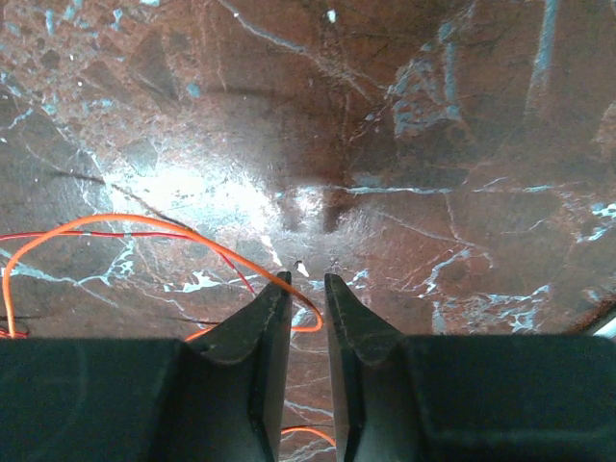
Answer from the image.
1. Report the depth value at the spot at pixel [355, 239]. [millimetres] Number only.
166
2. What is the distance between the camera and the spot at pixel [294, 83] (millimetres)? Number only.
129
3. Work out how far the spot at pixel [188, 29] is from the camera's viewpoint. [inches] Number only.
4.7
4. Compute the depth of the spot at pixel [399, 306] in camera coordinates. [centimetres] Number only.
18.8
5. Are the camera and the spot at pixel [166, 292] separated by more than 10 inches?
No
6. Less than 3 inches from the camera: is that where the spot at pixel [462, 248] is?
No
